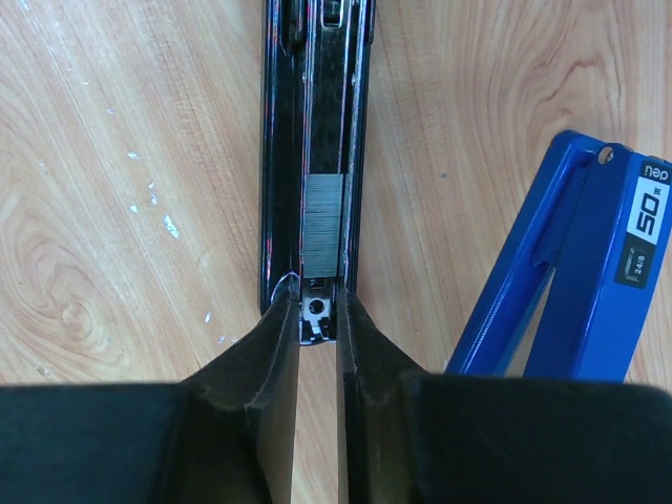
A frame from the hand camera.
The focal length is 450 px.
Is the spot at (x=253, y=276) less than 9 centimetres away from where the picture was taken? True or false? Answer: false
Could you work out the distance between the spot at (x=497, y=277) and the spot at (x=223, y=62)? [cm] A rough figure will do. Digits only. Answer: 13
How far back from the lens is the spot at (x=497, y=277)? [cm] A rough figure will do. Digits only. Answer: 18
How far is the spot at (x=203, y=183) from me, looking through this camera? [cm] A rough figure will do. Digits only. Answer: 15
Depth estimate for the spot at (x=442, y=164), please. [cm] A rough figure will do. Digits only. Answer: 17
